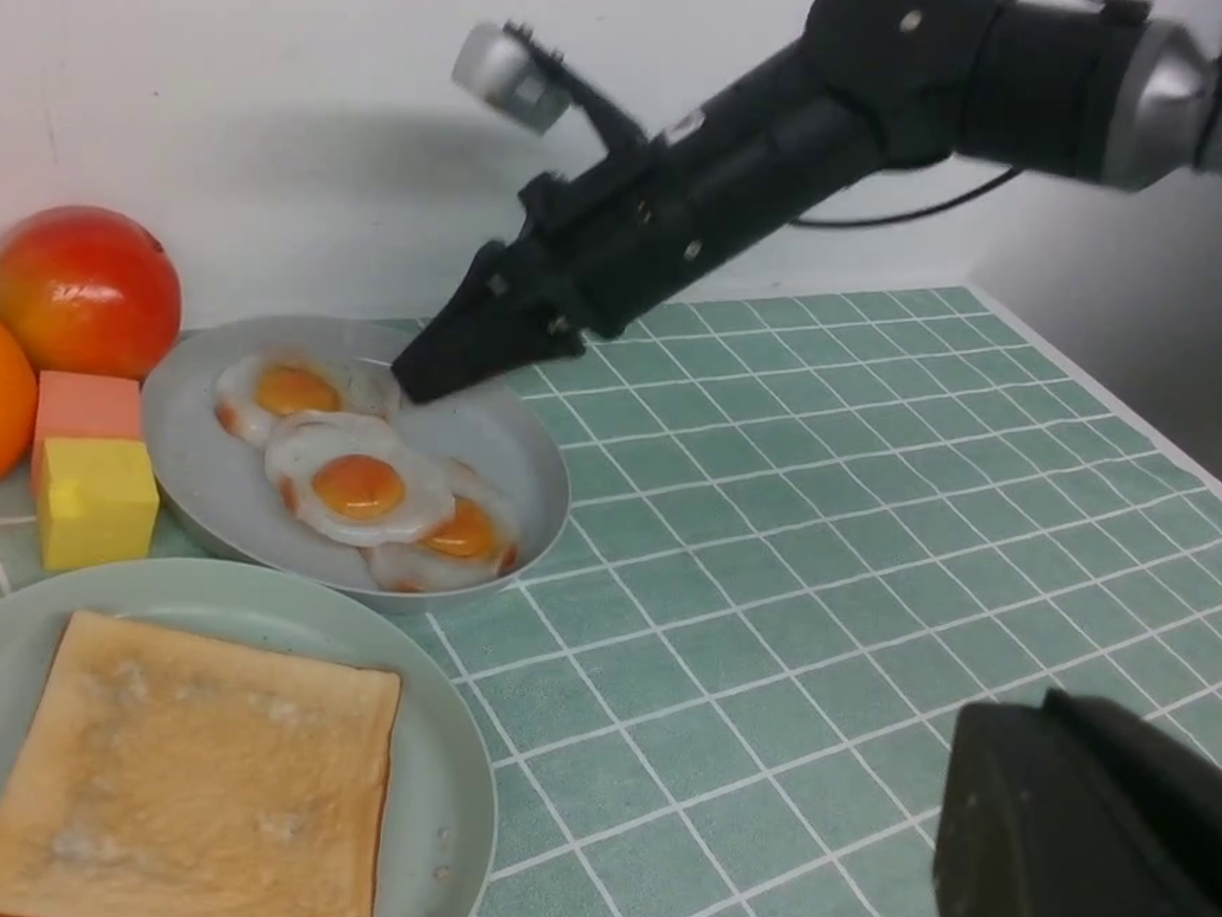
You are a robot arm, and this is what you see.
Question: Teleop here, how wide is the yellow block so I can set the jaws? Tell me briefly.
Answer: 1.6in or so.

